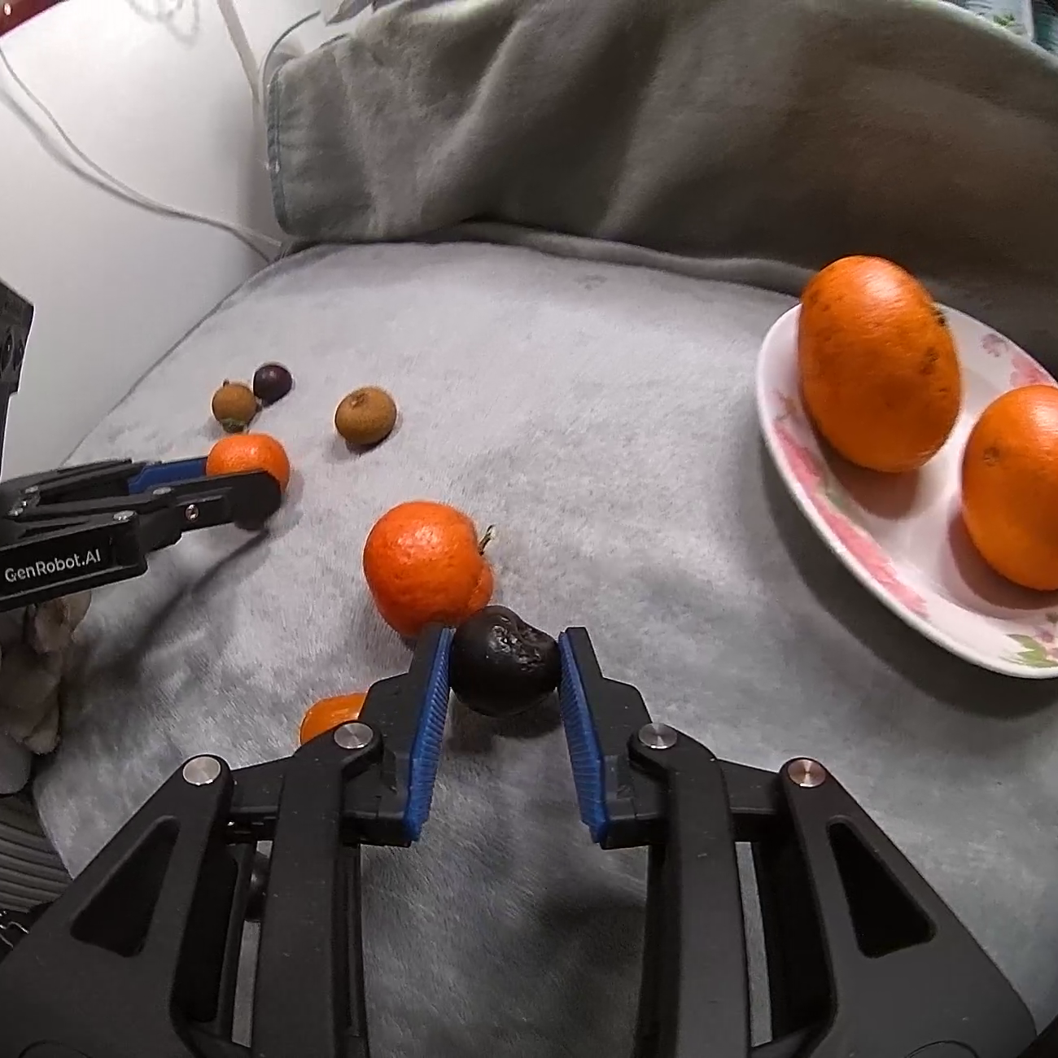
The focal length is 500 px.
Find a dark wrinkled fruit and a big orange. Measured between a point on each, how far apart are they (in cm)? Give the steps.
Dark wrinkled fruit: at (501, 659), depth ≈ 11.1 cm
Big orange: at (876, 351), depth ≈ 10.5 cm
Difference across the image ≈ 13.1 cm
Depth difference = 11.1 − 10.5 = 0.6 cm
Distance = √(difference across the image² + depth difference²) = √(13.1² + 0.6²) = 13.1 cm
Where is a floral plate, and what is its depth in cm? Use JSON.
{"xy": [894, 531], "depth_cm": 12.7}
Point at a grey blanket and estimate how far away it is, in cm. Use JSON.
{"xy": [574, 391], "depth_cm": 20.5}
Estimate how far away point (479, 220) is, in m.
0.321
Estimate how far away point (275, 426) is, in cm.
24.2
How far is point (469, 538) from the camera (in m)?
0.139
